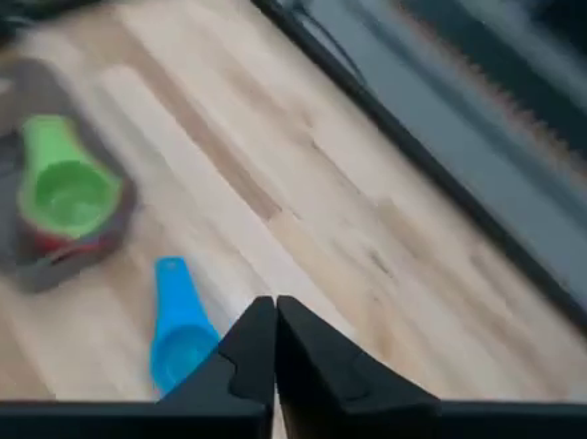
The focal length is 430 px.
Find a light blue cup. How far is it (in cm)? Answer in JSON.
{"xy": [185, 339], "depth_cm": 37.3}
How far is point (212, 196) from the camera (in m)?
0.48
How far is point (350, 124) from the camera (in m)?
0.57
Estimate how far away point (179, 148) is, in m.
0.50
